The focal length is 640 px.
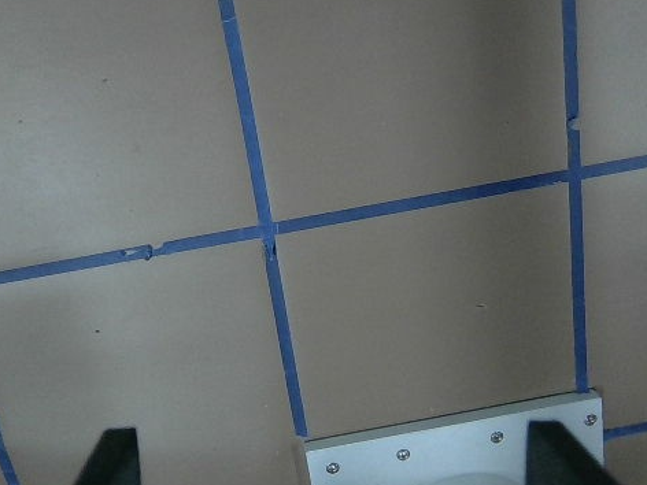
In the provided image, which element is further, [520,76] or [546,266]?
[546,266]

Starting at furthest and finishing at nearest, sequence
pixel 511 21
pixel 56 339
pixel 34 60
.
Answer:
pixel 56 339 > pixel 511 21 > pixel 34 60

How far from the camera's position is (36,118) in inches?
17.22

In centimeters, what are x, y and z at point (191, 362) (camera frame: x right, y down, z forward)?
(-10.7, 9.7, 51.5)

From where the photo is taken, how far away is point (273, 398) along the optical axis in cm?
53.5

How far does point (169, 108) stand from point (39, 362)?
0.230 meters

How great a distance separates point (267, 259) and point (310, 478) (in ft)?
0.678

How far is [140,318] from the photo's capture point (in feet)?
1.632

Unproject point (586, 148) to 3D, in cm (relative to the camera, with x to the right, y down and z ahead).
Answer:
(19.9, -7.2, 49.5)

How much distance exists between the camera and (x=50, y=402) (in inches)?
20.17

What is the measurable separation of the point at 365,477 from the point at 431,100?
0.323 m

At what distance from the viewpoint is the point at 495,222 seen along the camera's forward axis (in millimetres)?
506

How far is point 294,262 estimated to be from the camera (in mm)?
497

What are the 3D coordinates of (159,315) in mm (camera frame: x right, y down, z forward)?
(-129, 58, 499)

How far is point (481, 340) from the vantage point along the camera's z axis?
0.539m

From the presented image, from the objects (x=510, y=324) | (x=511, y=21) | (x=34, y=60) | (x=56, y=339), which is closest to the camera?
(x=34, y=60)

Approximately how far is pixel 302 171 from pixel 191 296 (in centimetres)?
13.1

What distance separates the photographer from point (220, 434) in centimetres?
54.1

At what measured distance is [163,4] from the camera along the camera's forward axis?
42.3 centimetres

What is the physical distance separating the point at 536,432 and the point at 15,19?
1.370 ft

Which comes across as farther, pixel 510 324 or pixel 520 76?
pixel 510 324

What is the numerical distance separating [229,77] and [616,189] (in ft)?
1.014
